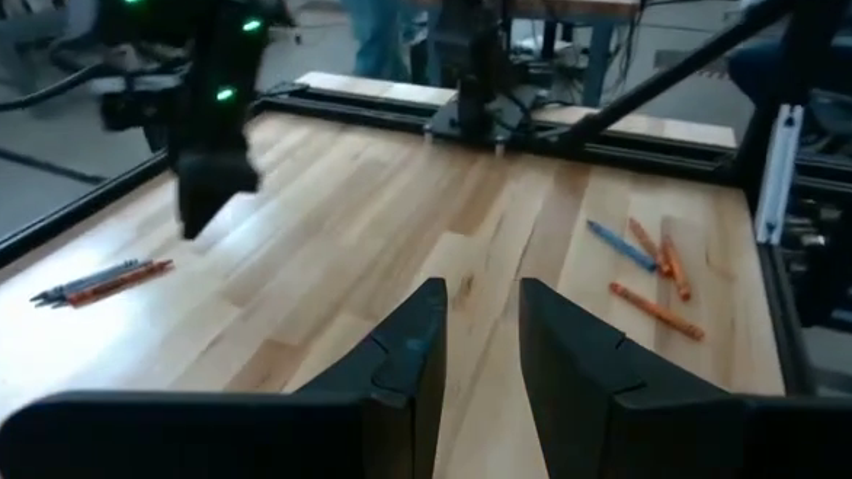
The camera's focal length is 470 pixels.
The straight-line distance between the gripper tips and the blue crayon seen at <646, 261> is 40.9cm.
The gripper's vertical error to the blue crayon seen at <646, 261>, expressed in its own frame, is 14.3cm down.
